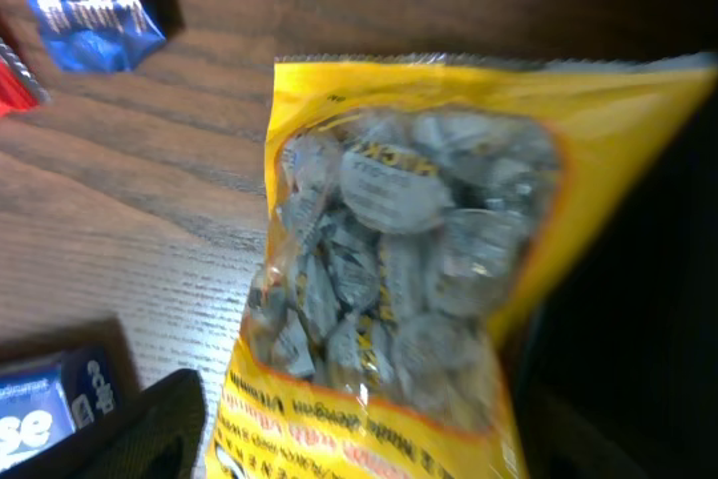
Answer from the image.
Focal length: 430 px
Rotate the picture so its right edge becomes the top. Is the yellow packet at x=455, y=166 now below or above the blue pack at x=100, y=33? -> above
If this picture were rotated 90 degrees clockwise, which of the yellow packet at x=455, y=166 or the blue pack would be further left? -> the yellow packet
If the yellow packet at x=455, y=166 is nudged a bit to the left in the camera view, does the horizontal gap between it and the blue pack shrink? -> yes
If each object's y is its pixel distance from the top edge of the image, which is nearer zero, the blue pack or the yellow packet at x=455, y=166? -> the blue pack
